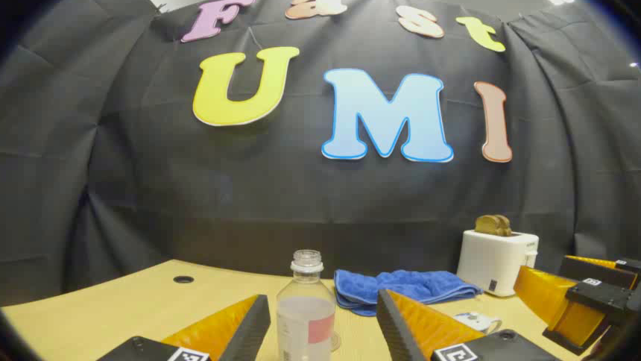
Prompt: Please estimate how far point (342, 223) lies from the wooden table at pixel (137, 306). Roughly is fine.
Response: ~55 centimetres

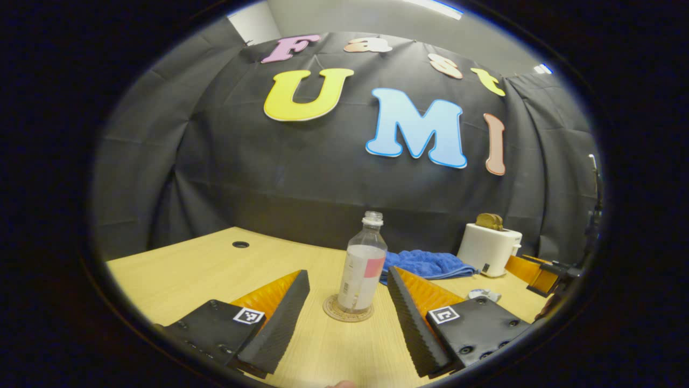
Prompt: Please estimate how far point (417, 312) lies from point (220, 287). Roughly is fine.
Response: ~35 centimetres

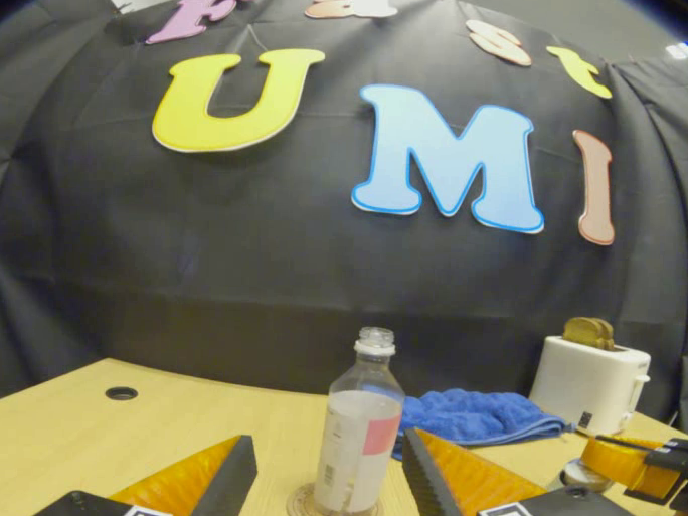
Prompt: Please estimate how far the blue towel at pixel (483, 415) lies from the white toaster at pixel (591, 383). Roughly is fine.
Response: ~21 centimetres

